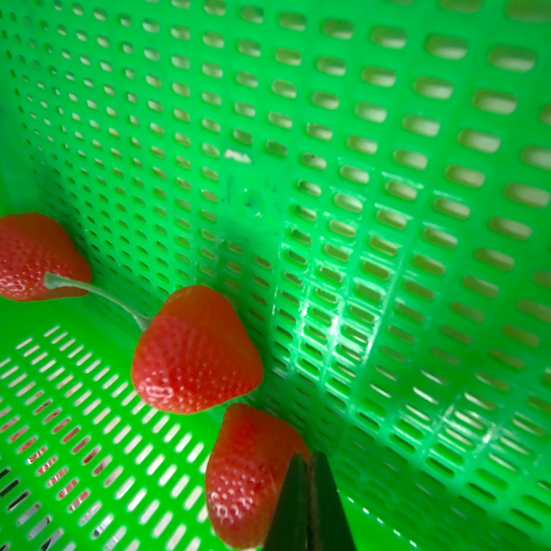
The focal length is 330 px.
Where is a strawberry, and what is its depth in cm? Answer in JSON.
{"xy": [198, 362], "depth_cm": 10.1}
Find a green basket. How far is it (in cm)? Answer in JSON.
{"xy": [467, 191], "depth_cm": 7.0}
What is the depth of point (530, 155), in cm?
6.3
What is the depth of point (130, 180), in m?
0.12
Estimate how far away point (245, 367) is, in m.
0.11
